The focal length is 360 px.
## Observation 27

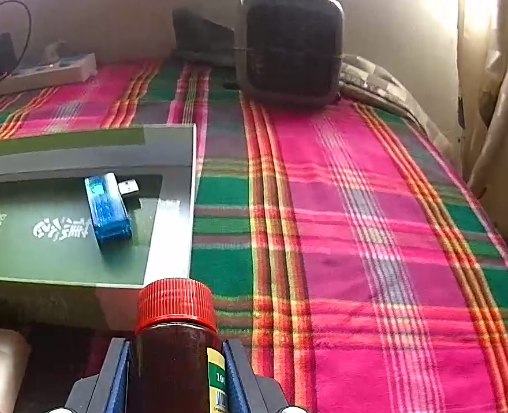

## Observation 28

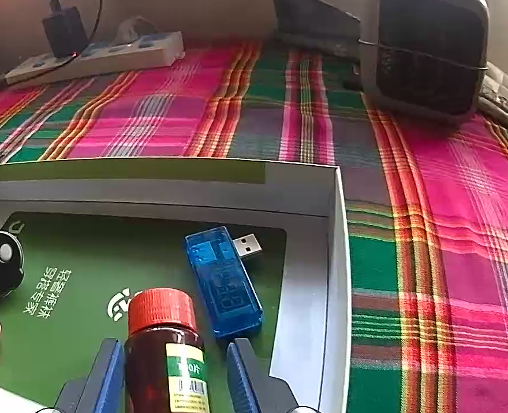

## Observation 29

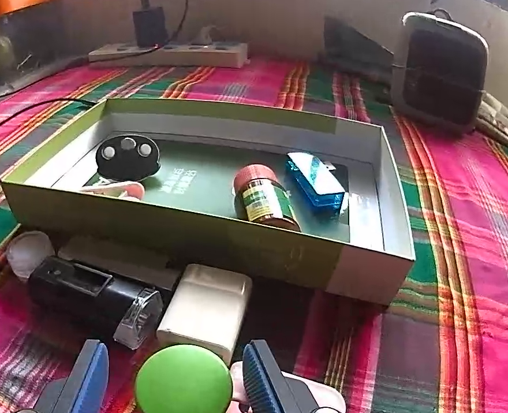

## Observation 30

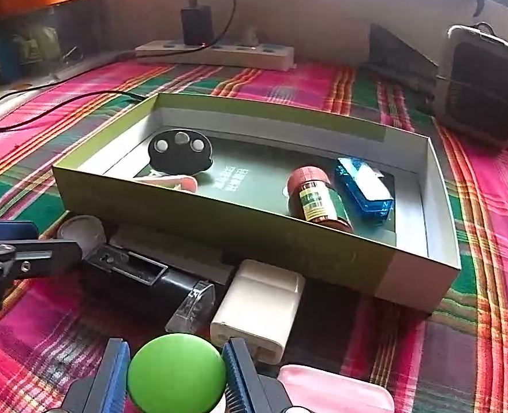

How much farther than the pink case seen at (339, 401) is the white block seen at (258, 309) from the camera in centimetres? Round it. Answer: by 4 centimetres
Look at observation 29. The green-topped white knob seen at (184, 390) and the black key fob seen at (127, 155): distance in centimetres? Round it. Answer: That's roughly 18 centimetres.
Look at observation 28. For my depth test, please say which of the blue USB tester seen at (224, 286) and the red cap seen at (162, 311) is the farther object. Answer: That would be the blue USB tester.
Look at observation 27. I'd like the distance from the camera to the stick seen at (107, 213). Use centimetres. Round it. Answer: Looks like 20 centimetres.
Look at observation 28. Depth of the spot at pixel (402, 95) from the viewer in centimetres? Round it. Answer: Roughly 29 centimetres.
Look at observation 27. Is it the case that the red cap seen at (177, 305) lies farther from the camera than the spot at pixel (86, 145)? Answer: No
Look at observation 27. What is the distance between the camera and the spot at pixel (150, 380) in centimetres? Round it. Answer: Roughly 9 centimetres.
